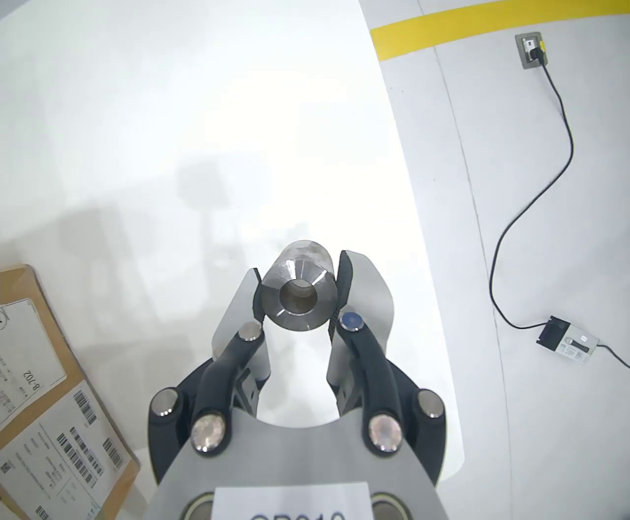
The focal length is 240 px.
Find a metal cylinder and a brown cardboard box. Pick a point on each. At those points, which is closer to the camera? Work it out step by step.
Metal cylinder: at (298, 286), depth ≈ 10.7 cm
Brown cardboard box: at (69, 470), depth ≈ 17.6 cm
Depths: 10.7 < 17.6
Answer: metal cylinder
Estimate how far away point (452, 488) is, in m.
0.970
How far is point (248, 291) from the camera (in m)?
0.106
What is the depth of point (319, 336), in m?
0.230
